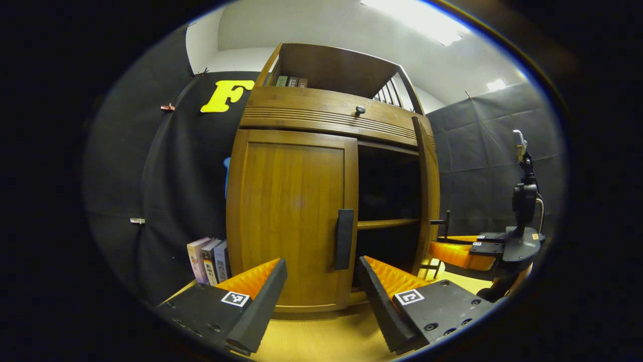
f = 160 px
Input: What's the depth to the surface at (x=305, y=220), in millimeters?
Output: Looks like 358 mm.
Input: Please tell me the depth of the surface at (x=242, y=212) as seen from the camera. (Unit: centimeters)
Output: 32.6 cm, roughly.
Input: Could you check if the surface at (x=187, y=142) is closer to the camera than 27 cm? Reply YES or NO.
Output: NO
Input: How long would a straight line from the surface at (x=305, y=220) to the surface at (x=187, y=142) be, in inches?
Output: 32.0 in or so.
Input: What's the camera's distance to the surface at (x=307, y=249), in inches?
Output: That's 13.8 in.
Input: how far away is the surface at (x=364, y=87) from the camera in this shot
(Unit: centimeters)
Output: Approximately 75.6 cm.
